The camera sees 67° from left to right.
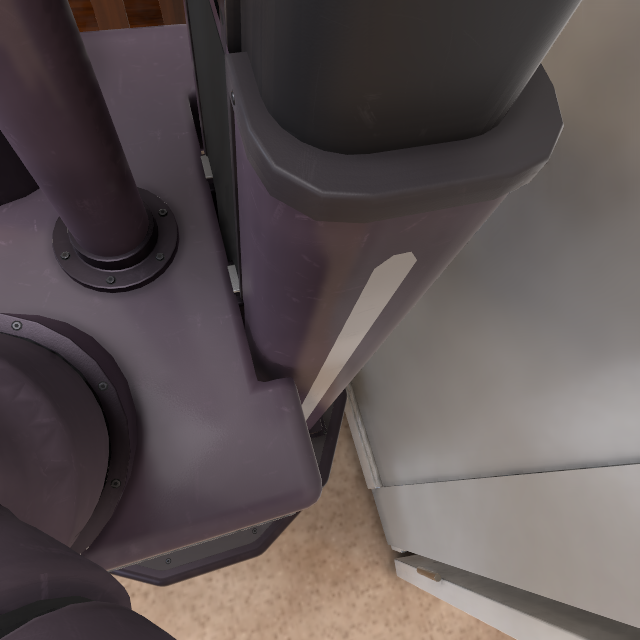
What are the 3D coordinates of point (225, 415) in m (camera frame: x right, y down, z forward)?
(-0.065, 0.066, 0.328)

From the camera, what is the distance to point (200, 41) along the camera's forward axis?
0.251 metres

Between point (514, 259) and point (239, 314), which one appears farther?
point (514, 259)

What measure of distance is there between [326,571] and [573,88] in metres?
0.982

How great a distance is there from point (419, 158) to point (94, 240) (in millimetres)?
239

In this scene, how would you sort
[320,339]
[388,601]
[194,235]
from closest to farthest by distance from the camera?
[320,339] → [194,235] → [388,601]

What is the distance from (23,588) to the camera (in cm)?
9.4

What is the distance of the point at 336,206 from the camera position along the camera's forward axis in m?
0.155

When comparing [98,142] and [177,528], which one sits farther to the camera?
[177,528]

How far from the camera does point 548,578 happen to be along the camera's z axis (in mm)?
471

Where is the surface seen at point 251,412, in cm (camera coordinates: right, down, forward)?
(-4.7, 6.4, 33.1)

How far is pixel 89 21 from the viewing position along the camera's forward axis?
4.199ft

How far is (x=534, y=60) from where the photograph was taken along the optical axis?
141 millimetres

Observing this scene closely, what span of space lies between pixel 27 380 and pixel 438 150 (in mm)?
197

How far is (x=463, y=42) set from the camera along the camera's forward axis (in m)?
0.124

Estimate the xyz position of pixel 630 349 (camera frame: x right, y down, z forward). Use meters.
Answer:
(0.211, 0.020, 0.325)

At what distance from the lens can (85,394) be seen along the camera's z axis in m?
0.265

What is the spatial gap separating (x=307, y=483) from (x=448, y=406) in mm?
342

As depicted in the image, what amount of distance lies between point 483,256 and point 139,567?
68.7 cm

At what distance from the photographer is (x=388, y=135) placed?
0.495 ft

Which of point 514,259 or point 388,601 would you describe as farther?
point 388,601

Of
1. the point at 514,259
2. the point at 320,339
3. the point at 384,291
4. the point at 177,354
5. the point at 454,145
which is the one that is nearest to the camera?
the point at 454,145

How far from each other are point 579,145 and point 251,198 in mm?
255
